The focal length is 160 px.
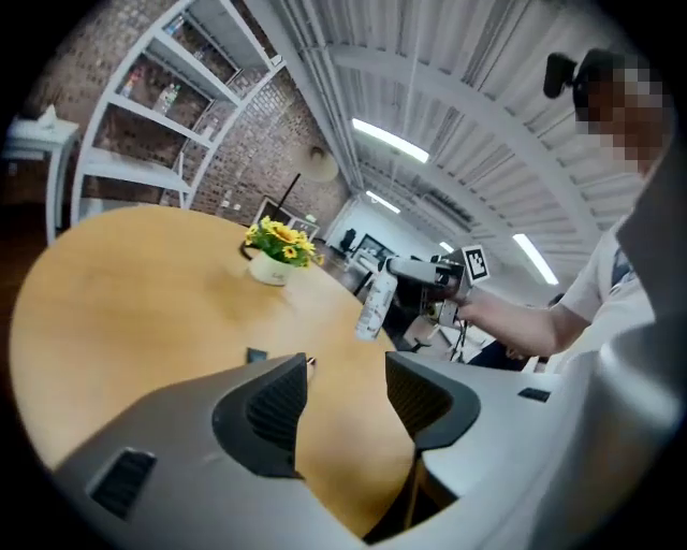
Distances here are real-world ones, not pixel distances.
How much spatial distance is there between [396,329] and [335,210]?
16.349 feet

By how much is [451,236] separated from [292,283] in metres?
5.51

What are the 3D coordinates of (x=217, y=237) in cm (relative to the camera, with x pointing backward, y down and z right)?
(-46.8, -11.1, -45.1)

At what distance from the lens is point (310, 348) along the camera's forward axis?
1.125 ft

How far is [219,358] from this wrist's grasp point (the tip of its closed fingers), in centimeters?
23.9

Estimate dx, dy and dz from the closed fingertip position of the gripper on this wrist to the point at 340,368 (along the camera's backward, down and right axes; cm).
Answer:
(-23.0, 17.6, -2.3)

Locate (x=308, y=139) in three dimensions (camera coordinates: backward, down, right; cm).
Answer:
(-255.8, -250.4, -74.4)

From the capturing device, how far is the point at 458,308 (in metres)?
0.26

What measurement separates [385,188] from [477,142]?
3.33 meters

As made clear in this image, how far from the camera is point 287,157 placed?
2.47 metres

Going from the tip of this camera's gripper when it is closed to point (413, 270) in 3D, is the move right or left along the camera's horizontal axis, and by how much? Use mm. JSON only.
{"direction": "right", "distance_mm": 93}

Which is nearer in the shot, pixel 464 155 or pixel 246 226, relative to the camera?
pixel 464 155

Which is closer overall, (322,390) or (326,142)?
(322,390)

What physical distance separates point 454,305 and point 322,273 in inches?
26.82

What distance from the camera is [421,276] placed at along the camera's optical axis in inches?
9.24

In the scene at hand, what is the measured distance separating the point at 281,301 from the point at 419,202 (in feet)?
13.86

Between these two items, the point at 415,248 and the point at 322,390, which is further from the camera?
the point at 415,248

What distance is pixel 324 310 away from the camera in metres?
0.53

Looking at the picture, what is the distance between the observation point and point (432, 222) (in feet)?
15.31

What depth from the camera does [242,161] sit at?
1810 mm

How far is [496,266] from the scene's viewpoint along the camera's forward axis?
12.732 ft

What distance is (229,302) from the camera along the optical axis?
0.30m

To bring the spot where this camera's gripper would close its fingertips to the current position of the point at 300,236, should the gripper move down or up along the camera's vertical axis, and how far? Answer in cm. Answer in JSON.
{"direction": "up", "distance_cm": 14.9}

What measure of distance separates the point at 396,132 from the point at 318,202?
286.8 cm

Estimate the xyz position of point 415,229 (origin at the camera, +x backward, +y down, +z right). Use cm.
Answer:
(-492.5, -131.1, 220.9)

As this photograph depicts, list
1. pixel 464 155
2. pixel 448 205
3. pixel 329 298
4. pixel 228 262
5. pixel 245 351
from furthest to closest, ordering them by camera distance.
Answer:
1. pixel 448 205
2. pixel 464 155
3. pixel 329 298
4. pixel 228 262
5. pixel 245 351

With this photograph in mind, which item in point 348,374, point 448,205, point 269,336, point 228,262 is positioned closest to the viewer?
point 269,336
